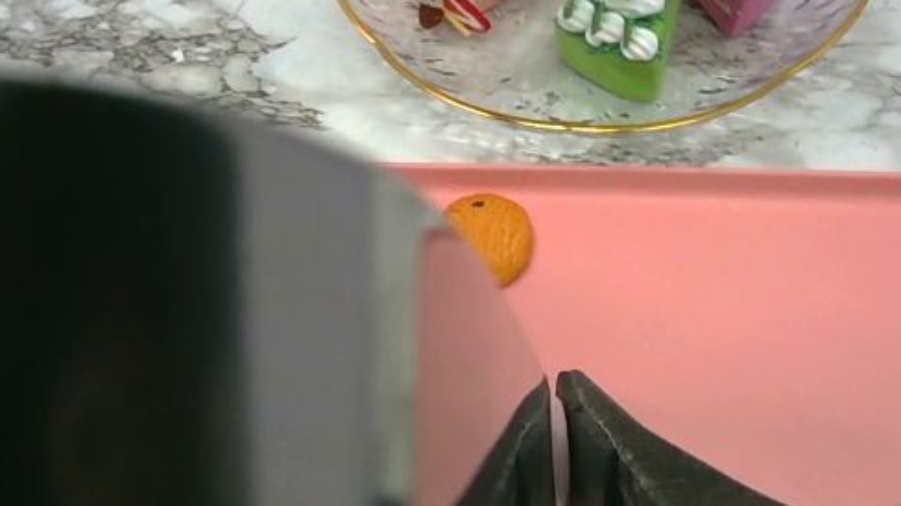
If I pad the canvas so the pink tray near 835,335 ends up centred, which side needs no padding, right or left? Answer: left
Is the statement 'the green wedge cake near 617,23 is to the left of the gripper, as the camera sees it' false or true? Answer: false
